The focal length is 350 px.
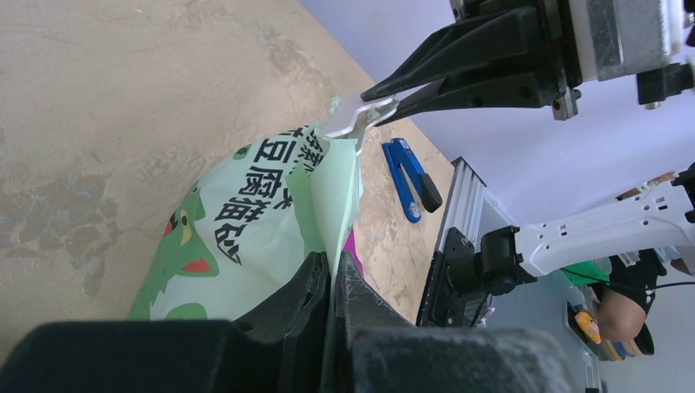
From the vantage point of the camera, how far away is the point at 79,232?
1.024ft

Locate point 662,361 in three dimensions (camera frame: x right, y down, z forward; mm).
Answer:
(1803, 942, 2031)

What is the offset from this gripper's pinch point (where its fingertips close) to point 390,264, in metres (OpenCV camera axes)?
(0.066, 0.075, 0.398)

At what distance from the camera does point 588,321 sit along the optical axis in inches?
32.63

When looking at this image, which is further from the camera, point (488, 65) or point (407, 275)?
point (407, 275)

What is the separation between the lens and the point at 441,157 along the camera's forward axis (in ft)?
2.505

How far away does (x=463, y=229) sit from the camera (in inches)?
27.70

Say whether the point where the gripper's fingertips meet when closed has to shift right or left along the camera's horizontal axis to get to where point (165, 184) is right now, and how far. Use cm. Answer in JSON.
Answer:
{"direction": "left", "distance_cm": 19.3}

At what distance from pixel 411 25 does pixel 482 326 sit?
555mm

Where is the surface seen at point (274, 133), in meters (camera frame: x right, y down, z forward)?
(-0.111, -0.094, 0.496)

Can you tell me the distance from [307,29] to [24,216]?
50.6 centimetres

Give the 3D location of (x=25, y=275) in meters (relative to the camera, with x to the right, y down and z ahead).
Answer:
(-0.263, 0.061, 0.280)

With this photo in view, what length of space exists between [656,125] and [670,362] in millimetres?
2173

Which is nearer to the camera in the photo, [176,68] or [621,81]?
[176,68]

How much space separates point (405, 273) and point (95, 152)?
0.433m

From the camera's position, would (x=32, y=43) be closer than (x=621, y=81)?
Yes

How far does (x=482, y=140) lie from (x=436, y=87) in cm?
57.0

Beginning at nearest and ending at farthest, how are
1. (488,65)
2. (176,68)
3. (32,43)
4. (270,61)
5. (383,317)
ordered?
1. (383,317)
2. (488,65)
3. (32,43)
4. (176,68)
5. (270,61)

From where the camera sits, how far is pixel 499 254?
51.3 centimetres

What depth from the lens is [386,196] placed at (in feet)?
1.967

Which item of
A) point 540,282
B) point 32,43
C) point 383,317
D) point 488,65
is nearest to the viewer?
point 383,317

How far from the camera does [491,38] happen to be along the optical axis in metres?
0.193

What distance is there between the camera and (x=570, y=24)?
0.576ft

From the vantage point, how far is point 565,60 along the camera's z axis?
190 mm

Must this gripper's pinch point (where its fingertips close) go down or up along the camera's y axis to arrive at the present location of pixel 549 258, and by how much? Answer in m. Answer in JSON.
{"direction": "down", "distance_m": 0.053}

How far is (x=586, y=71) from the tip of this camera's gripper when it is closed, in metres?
0.142
